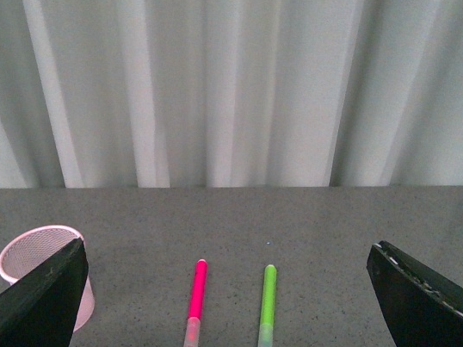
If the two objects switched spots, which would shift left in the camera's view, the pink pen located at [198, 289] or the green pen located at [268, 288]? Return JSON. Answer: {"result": "the green pen"}
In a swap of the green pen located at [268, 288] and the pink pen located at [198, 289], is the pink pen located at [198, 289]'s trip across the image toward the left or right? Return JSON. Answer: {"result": "right"}
